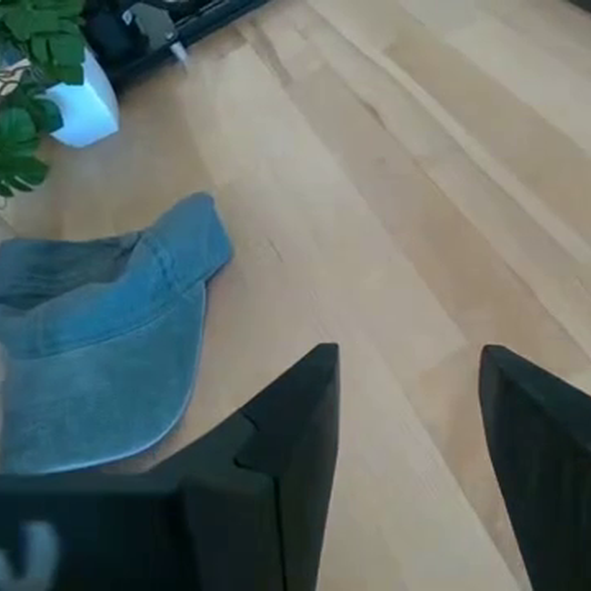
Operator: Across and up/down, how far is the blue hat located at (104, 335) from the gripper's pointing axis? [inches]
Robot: Left 6.8 in / down 3.4 in
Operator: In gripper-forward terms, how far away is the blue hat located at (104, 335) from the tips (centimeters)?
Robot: About 21.6 cm
